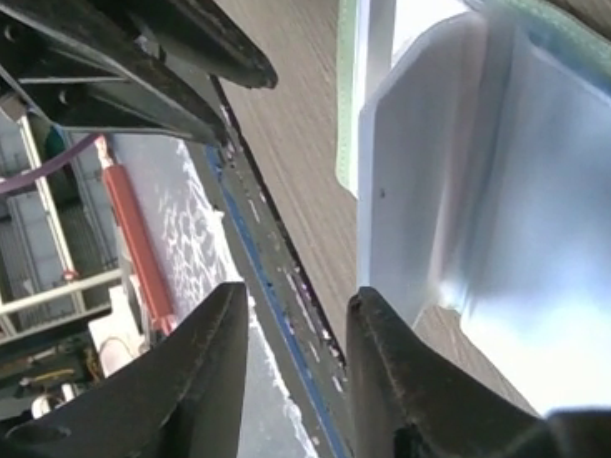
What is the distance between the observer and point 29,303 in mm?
3891

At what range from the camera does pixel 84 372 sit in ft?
3.80

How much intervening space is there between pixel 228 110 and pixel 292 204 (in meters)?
0.09

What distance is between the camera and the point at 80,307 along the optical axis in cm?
407.2

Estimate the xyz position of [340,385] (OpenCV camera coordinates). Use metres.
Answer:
(0.018, 0.079, 0.368)

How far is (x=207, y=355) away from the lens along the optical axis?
0.10m

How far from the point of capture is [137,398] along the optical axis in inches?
3.39

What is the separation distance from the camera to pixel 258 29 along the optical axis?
1.051 ft

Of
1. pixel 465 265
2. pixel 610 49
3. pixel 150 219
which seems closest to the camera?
pixel 610 49

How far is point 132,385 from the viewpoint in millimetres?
91

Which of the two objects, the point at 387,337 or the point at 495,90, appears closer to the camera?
the point at 387,337

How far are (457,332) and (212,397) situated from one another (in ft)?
0.51

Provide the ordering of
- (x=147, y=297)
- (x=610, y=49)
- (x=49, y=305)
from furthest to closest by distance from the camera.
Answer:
(x=49, y=305)
(x=147, y=297)
(x=610, y=49)

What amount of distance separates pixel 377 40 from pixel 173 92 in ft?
0.20

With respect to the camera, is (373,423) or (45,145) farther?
(45,145)

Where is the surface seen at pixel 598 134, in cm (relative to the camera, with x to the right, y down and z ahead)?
(5.6, -1.8, 13.8)

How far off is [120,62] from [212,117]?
1.24 inches

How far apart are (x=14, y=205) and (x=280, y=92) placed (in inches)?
165.86

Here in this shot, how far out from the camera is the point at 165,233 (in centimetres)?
73.7

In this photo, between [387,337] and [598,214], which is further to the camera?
[598,214]

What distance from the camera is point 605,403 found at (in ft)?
0.53

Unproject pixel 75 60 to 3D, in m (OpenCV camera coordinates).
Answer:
(-0.075, -0.055, 0.234)

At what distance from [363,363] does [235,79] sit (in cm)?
15.0
